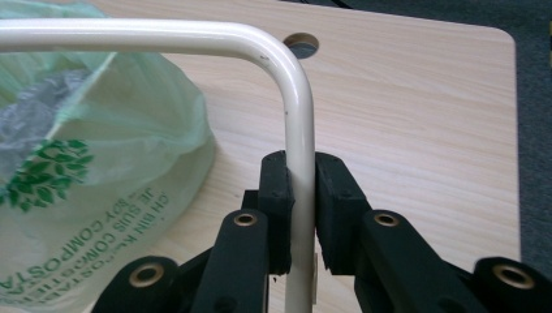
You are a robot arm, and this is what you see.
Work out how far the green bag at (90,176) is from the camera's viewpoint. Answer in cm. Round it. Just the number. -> 17
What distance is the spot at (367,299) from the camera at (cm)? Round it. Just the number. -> 7
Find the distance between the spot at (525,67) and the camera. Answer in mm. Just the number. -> 1105
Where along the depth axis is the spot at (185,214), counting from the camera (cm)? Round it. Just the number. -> 28
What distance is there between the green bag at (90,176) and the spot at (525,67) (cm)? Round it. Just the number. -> 148
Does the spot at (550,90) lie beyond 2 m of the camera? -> no
